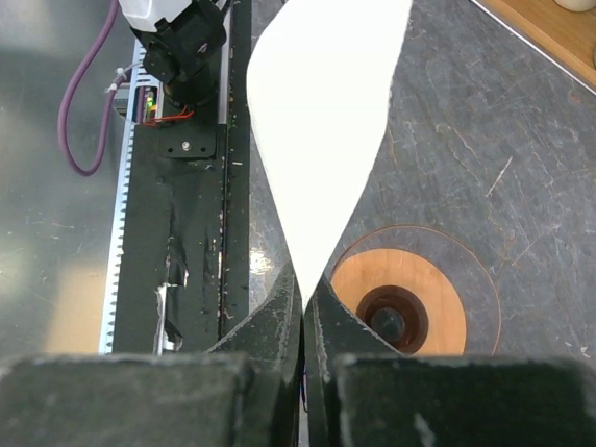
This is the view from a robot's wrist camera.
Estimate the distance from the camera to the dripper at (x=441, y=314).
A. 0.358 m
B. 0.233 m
A. 0.358 m
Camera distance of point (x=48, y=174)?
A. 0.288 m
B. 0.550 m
B. 0.550 m
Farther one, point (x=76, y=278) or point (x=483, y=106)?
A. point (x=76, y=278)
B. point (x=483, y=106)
B. point (x=483, y=106)
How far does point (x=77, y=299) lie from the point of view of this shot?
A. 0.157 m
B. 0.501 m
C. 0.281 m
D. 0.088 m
B. 0.501 m
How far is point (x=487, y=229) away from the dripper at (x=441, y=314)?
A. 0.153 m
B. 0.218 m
B. 0.218 m
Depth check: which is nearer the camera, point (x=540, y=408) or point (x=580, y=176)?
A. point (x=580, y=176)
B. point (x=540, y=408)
B. point (x=540, y=408)
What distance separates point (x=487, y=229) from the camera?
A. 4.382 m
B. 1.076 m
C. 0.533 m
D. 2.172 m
C. 0.533 m
